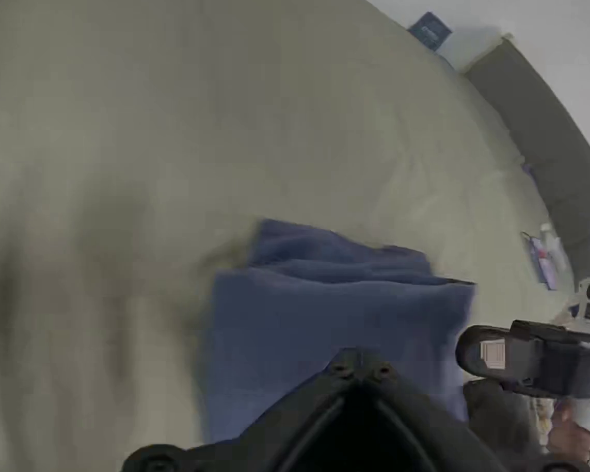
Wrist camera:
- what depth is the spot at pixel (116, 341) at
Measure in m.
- 0.148 metres
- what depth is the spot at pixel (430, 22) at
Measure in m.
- 0.948 metres
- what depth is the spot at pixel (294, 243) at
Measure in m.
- 0.225 metres
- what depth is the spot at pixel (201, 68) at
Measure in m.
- 0.257 metres
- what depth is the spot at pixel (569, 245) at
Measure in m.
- 0.703 metres
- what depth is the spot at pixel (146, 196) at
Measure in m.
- 0.188 metres
